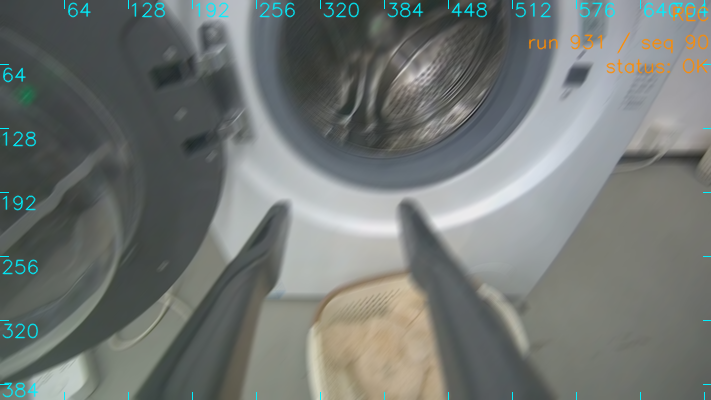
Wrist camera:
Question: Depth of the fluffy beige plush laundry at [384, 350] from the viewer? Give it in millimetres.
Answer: About 444 mm

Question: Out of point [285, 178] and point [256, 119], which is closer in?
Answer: Point [256, 119]

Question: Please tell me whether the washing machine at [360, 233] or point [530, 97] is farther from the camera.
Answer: The washing machine at [360, 233]

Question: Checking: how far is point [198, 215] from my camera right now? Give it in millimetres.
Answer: About 359 mm

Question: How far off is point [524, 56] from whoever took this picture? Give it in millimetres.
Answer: About 318 mm

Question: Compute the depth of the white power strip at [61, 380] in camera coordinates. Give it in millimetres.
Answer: About 513 mm

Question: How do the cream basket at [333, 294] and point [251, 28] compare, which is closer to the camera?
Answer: Point [251, 28]

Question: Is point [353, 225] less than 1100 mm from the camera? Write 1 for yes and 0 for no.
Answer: 1

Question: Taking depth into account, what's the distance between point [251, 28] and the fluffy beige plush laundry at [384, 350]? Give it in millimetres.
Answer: About 485 mm

